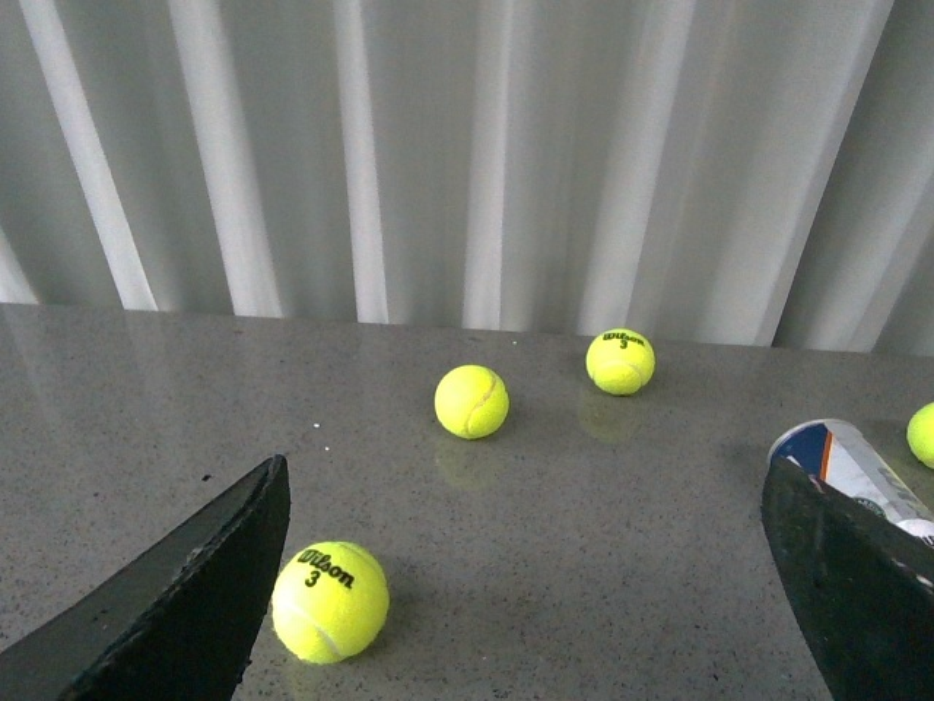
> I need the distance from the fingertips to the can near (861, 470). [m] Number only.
0.337
